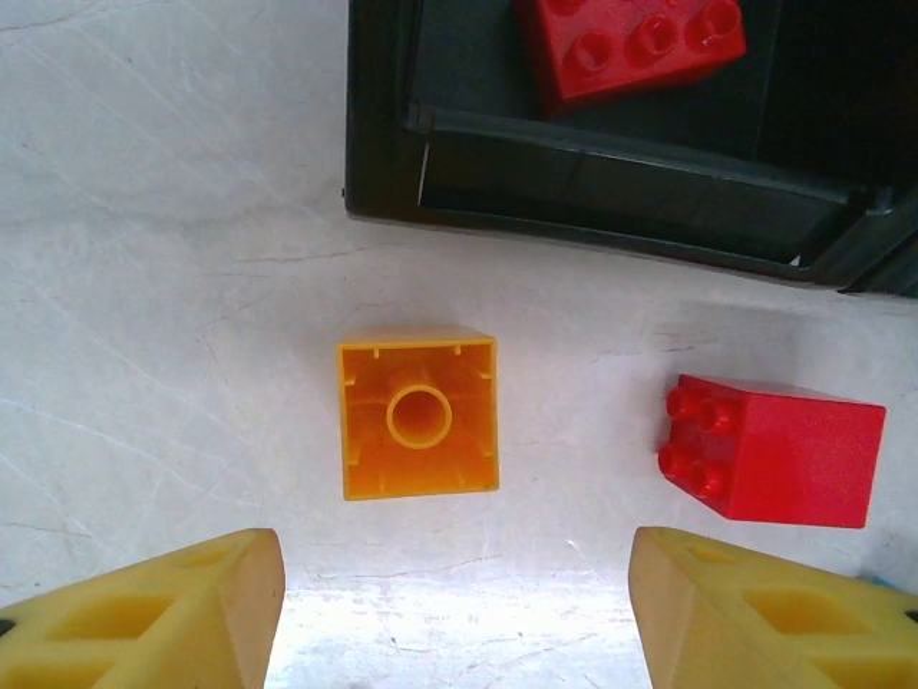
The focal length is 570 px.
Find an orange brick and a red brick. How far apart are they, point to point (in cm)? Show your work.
Orange brick: at (419, 414), depth ≈ 12.0 cm
Red brick: at (775, 450), depth ≈ 13.5 cm
Offset in the image plane ≈ 8.6 cm
Depth offset = 13.5 - 12.0 = 1.5 cm
Straight-line distance = √(offset in the image plane² + depth offset²) = √(8.6² + 1.5²) = 8.7 cm
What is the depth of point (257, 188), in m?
0.145
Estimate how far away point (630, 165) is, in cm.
11.3
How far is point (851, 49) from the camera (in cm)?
13.1
